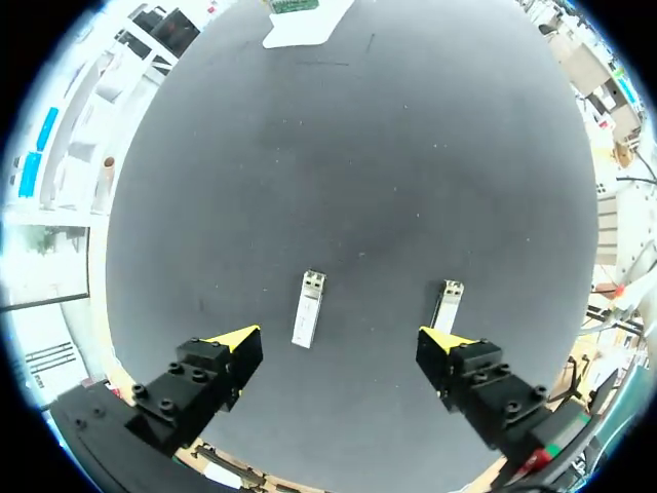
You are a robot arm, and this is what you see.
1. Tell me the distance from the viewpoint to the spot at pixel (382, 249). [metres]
0.147 m
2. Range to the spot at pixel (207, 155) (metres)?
0.166 m
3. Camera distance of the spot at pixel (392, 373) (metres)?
0.144 m
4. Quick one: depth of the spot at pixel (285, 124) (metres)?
0.156 m
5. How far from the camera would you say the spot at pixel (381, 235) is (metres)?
0.147 m
